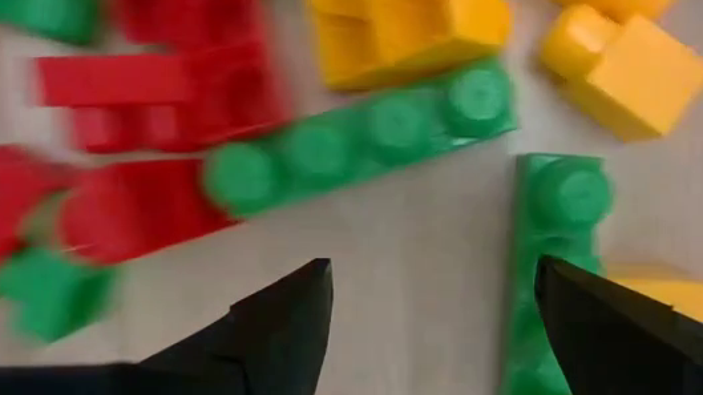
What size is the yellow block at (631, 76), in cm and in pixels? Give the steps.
Real span ≈ 5.8 cm
Edge pixels: (557, 20), (682, 114)
Apparent span = √((682 - 557)² + (114 - 20)²) = 156 px
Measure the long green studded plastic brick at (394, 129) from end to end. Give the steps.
Real span ≈ 11.7 cm
Edge pixels: (207, 191), (510, 92)
Apparent span = √((510 - 207)² + (191 - 92)²) = 319 px
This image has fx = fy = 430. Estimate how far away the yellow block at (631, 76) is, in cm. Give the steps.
Depth = focal length · real span / apparent span = 430 · 5.8 / 156 = 16.0 cm
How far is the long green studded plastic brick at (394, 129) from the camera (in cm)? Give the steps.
Depth = focal length · real span / apparent span = 430 · 11.7 / 319 = 15.8 cm
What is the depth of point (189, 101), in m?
0.162
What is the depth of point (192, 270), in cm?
20.1
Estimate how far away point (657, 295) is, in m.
0.163
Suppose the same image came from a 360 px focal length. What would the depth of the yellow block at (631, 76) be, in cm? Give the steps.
Depth = focal length · real span / apparent span = 360 · 5.8 / 156 = 13.4 cm
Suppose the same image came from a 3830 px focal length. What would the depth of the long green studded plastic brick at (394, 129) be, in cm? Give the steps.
Depth = focal length · real span / apparent span = 3830 · 11.7 / 319 = 140.5 cm
